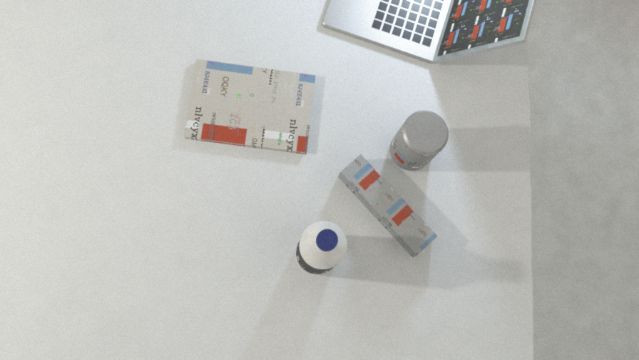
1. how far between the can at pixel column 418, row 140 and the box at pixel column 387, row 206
Around 123 mm, point to point.
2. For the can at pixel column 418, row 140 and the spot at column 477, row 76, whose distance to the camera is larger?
The spot at column 477, row 76, it's more distant.
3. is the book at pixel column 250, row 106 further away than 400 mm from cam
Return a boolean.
true
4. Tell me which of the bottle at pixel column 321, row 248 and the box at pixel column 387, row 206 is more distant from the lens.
The box is further.
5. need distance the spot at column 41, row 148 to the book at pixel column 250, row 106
350 mm
